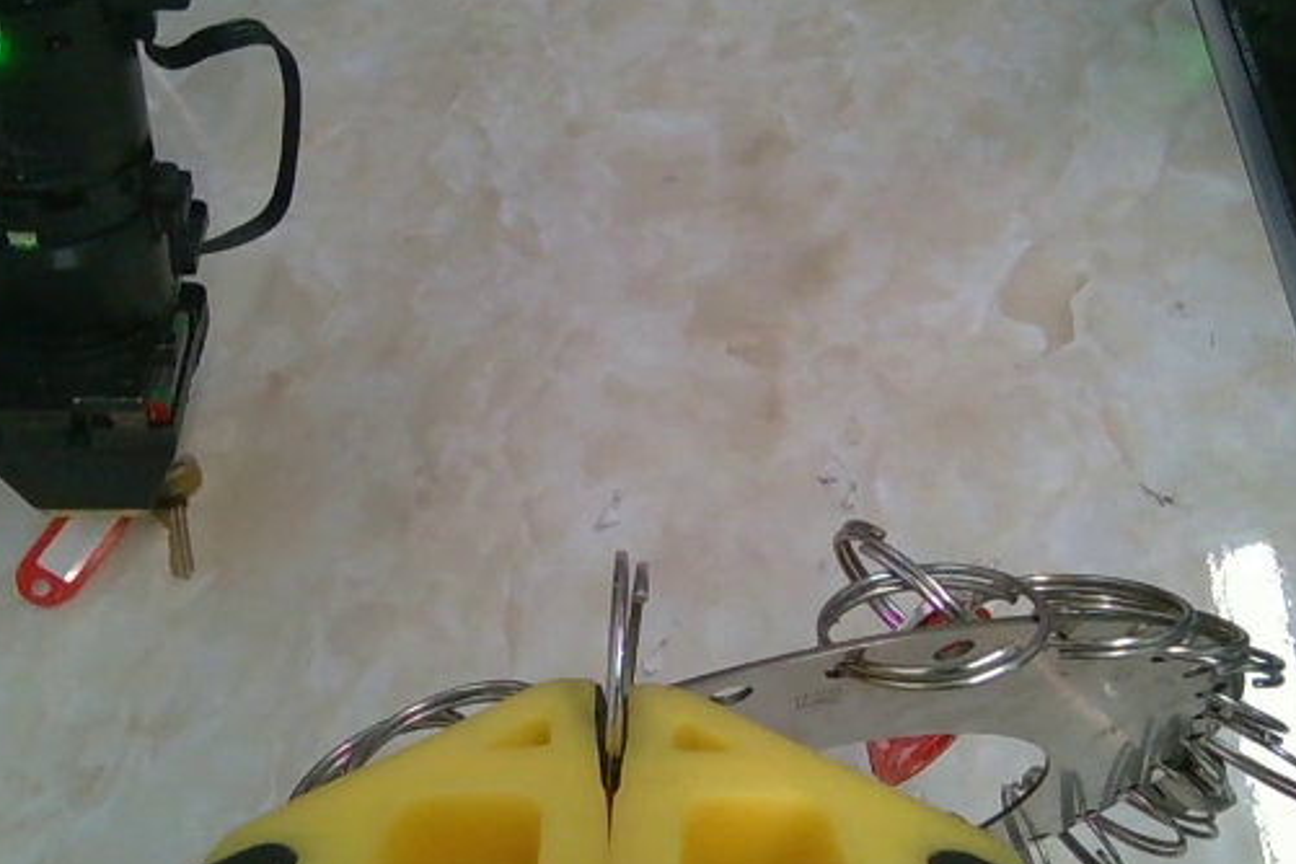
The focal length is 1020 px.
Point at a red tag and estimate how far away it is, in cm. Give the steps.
Pixel: (78, 541)
Opposite edges: (44, 530), (93, 572)
Apparent size = √((93 - 44)² + (572 - 530)²) = 65 px
True size ≈ 2.3 cm
Depth = focal length × true size / apparent size = 1020 × 2.3 / 65 = 36.1 cm
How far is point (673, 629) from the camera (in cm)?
30.7
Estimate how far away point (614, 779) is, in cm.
7.4
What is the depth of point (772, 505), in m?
0.323
